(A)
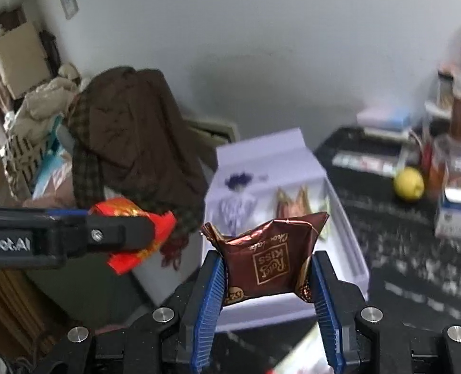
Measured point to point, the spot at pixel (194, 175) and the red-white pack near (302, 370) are 81.2 cm apart.
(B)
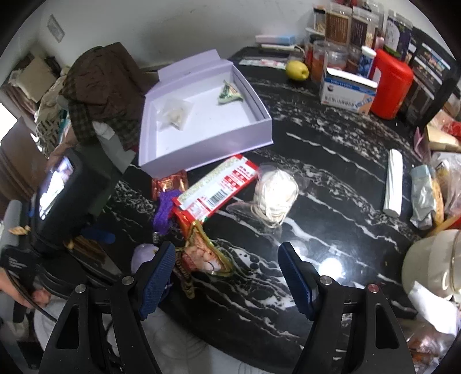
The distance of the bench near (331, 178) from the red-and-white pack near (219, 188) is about 17.5 cm.
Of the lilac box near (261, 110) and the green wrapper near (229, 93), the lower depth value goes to the lilac box.
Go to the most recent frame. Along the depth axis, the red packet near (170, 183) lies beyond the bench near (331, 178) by 4.1 cm.
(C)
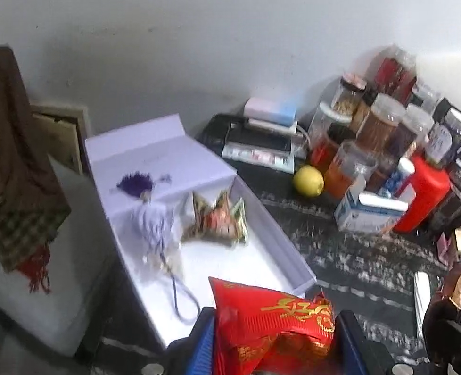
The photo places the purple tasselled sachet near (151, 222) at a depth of 36.5 cm.
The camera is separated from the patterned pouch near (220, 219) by 40.3 cm.
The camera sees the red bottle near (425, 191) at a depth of 44.6 cm.
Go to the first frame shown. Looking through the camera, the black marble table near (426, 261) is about 35.4 cm away.
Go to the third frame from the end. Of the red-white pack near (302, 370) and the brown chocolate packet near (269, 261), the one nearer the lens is the brown chocolate packet.
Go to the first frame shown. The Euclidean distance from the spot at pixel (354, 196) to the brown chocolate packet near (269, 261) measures 44.5 cm.
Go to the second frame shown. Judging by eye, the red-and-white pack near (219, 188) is 25.0 cm from the camera.
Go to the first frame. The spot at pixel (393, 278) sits 35.6 cm from the camera.
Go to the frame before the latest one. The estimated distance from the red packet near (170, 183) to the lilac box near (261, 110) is 19.4 cm.
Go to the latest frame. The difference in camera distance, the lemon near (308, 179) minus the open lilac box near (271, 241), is 8.9 cm.
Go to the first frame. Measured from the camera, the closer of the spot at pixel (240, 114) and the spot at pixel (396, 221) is the spot at pixel (396, 221).
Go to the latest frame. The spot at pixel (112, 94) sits 76.7 cm from the camera.
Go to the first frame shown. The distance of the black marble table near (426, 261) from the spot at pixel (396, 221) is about 9.3 cm.
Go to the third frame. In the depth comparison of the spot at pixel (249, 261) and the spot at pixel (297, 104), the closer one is the spot at pixel (249, 261).
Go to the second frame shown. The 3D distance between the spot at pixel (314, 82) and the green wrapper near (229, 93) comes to 21.5 cm.
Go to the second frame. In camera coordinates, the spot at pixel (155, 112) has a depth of 36.8 cm.
